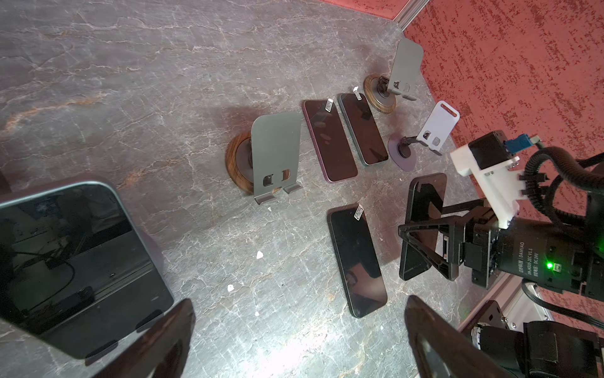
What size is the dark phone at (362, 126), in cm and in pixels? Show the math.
Physical size ~ 14.6 cm
Opposite edges: (349, 93), (377, 163)
Apparent size = sqrt((377 - 349)**2 + (163 - 93)**2) = 75 px
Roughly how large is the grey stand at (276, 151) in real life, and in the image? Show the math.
Physical size ~ 9.0 cm
Opposite edges: (276, 113), (276, 188)
Apparent size = 188 - 113 = 75 px
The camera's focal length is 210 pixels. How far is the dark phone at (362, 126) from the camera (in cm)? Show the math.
Distance from the camera = focal length * physical size / apparent size = 210 * 14.6 / 75 = 40.9 cm
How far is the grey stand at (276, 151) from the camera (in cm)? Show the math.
Distance from the camera = focal length * physical size / apparent size = 210 * 9.0 / 75 = 25.2 cm
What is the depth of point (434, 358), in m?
0.079
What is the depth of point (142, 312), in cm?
18.4
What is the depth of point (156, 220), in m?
0.240
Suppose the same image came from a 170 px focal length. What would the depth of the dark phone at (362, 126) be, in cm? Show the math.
Distance from the camera = focal length * physical size / apparent size = 170 * 14.6 / 75 = 33.1 cm
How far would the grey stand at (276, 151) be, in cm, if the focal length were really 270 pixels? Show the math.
Distance from the camera = focal length * physical size / apparent size = 270 * 9.0 / 75 = 32.4 cm
